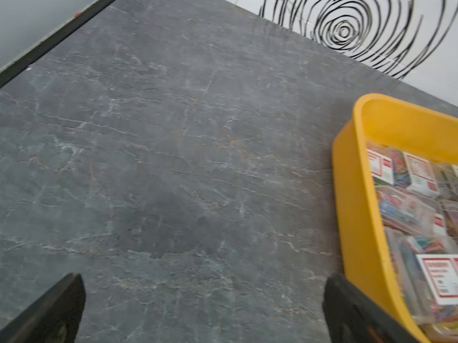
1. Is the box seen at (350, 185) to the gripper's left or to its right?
Right.
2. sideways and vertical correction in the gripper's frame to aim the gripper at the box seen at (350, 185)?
Right by 14.7 cm, down by 6.6 cm.
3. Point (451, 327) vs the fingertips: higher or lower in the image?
Lower.
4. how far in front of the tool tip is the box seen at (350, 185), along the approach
14.6 cm.
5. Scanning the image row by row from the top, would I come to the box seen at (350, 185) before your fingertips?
Yes.
